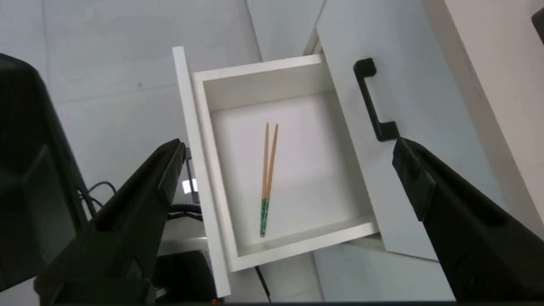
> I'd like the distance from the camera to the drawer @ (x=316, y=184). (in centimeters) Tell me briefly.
About 57.2 centimeters from the camera.
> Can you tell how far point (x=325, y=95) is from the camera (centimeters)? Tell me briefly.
Depth: 60.4 centimeters.
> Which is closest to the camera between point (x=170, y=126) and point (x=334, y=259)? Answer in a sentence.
That's point (x=334, y=259).
